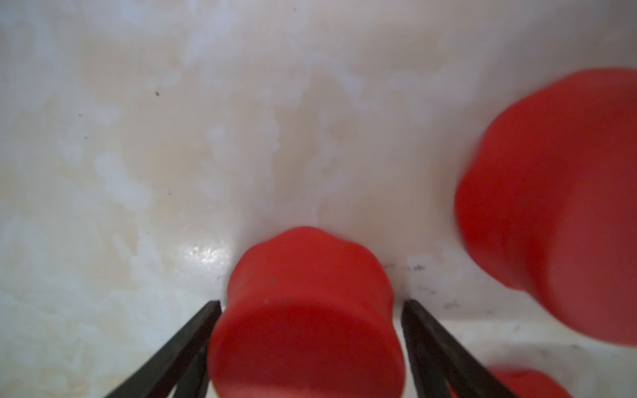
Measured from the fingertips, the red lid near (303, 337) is 3.3 centimeters away.
